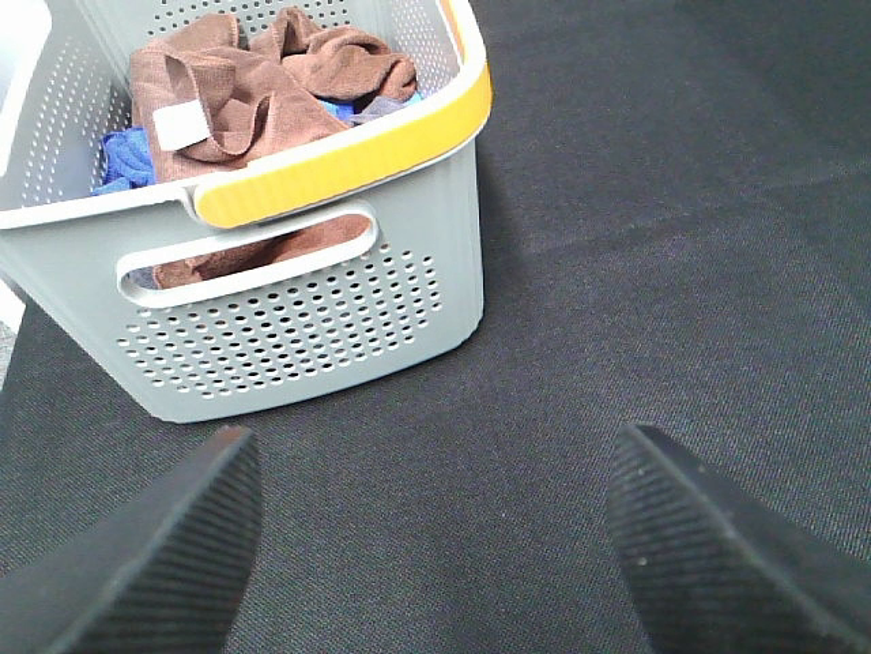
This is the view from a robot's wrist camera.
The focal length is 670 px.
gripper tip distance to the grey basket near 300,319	246 millimeters
